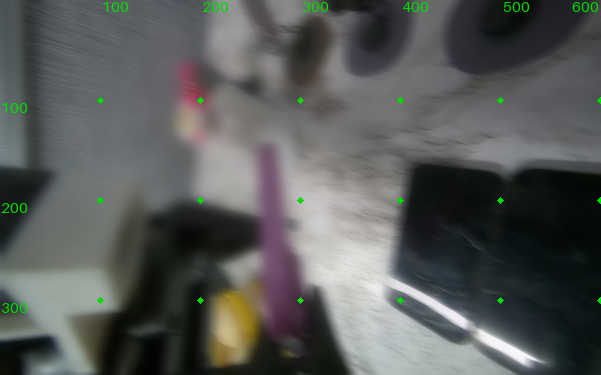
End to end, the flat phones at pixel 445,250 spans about 0.146 m.
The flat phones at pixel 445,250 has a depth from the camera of 0.191 m.
